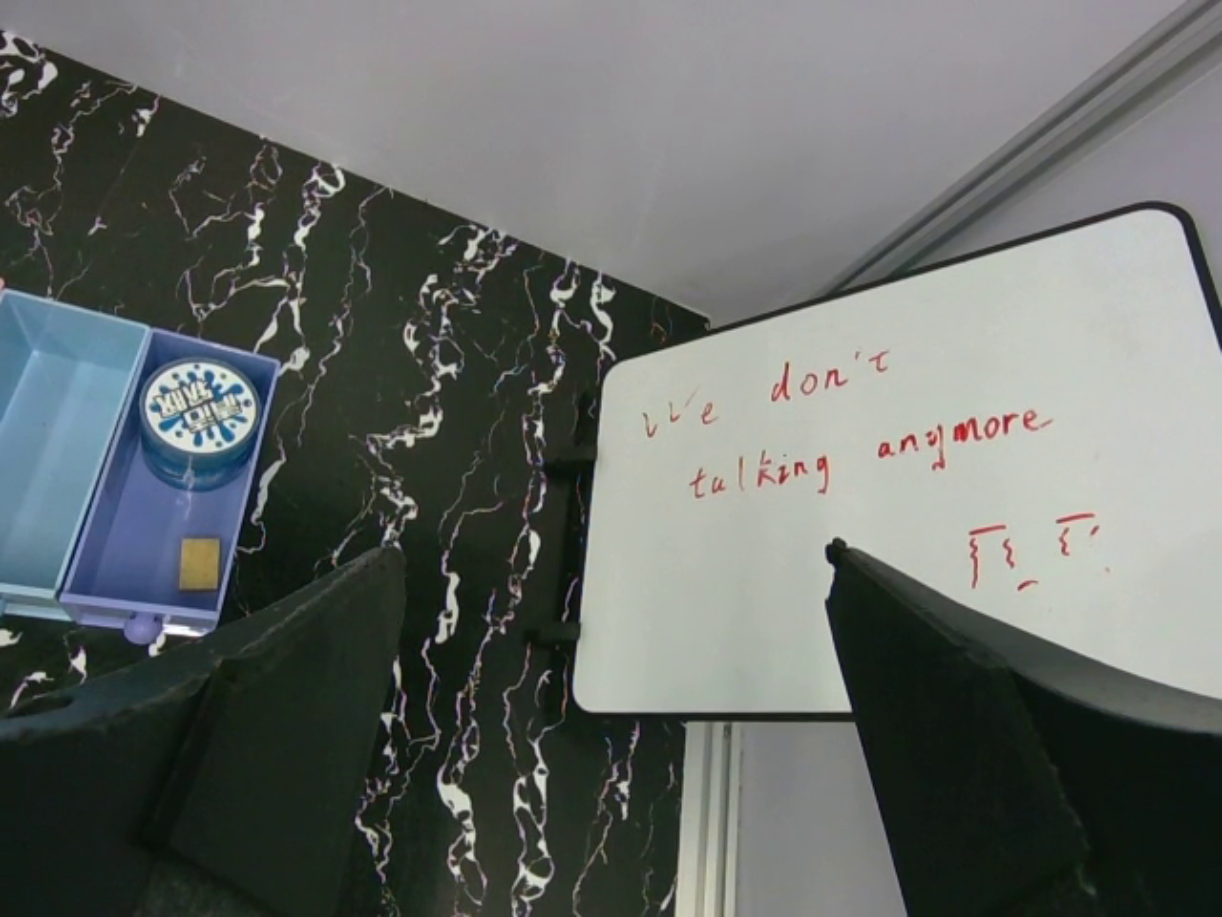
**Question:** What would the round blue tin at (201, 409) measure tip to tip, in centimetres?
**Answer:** Somewhere around 8.4 centimetres.

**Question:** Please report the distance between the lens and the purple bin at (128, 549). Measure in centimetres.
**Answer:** I'd estimate 45.9 centimetres.

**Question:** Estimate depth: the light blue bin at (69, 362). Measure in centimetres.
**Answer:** About 47.9 centimetres from the camera.

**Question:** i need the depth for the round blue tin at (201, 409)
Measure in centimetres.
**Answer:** Somewhere near 44.1 centimetres.

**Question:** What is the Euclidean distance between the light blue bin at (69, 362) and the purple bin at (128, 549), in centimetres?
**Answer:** About 13.2 centimetres apart.

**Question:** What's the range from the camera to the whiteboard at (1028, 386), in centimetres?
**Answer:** 43.9 centimetres, roughly.

